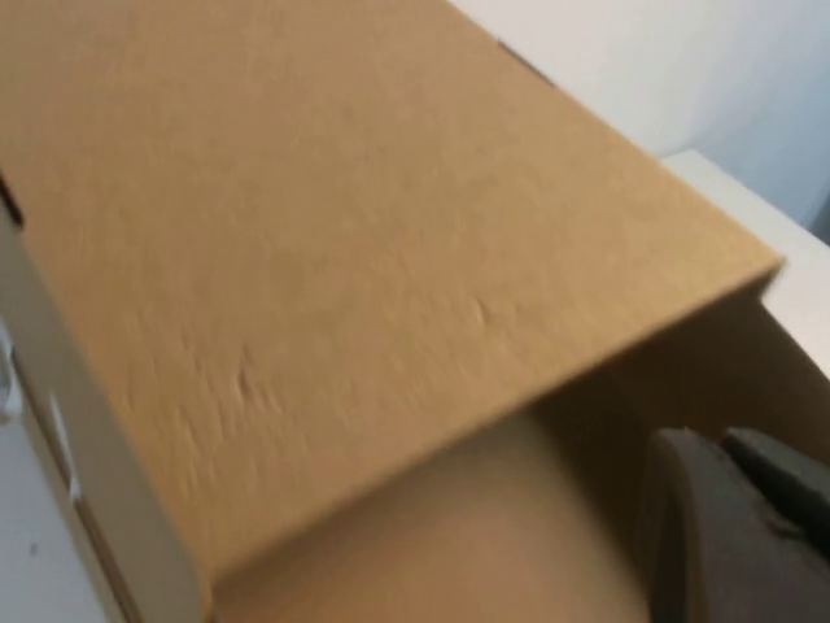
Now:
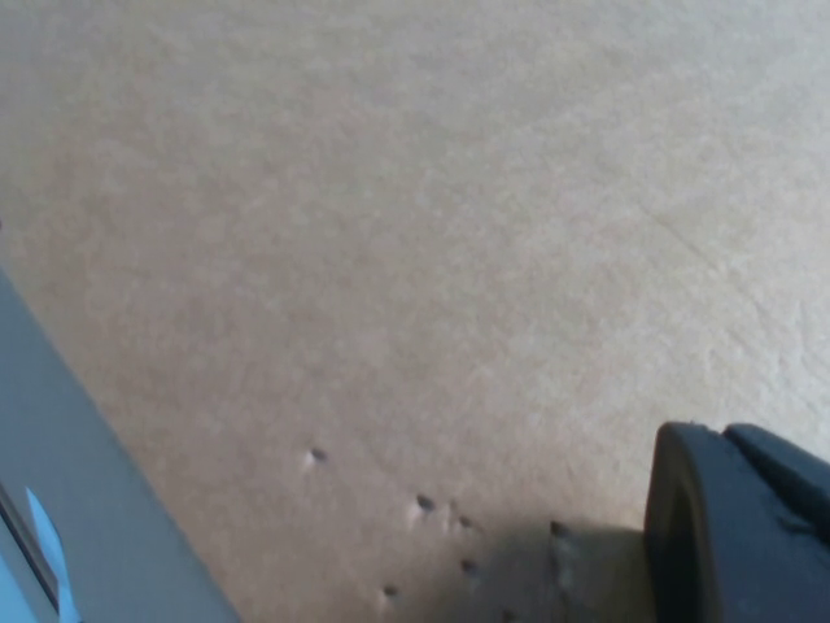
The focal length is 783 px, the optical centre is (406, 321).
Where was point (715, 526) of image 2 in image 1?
on the gripper
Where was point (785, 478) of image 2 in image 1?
on the gripper
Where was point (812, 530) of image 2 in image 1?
on the gripper
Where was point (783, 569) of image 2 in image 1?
on the gripper
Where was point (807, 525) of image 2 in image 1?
on the gripper
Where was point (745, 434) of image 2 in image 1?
on the gripper
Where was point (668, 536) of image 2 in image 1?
on the gripper
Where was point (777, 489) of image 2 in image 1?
on the gripper
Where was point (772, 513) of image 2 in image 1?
on the gripper
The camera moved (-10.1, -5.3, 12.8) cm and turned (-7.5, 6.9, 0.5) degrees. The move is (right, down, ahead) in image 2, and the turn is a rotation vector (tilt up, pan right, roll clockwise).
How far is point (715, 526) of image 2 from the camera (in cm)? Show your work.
Match in image 1: it moves with the camera, so can't triangulate
Estimated depth ≈ 8.3 cm
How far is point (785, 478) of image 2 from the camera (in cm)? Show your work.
Match in image 1: it moves with the camera, so can't triangulate
Estimated depth ≈ 9.3 cm
